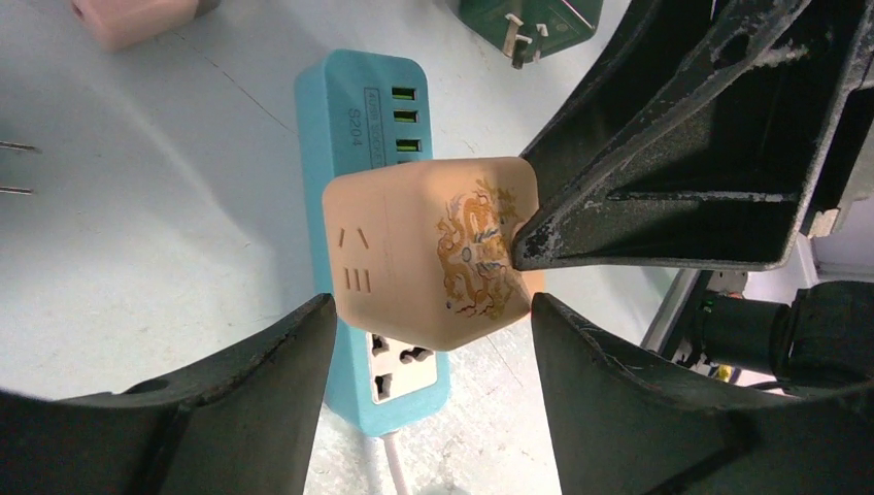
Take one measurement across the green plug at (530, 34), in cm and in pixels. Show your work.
Physical size: about 6.2 cm
Edges: (477, 34), (594, 34)
Size in pixels = 594 - 477 = 117 px
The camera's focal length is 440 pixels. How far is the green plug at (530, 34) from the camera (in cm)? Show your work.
Depth = focal length * physical size / size in pixels = 440 * 6.2 / 117 = 23.3 cm
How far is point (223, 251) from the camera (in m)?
0.176
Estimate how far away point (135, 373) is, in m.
0.160
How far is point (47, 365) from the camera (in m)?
0.146
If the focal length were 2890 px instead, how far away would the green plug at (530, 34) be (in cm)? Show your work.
Depth = focal length * physical size / size in pixels = 2890 * 6.2 / 117 = 153.1 cm
